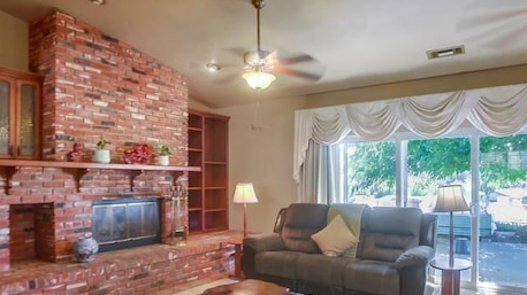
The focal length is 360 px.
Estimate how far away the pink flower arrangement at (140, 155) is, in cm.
454.7
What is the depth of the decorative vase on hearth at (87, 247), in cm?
385.5
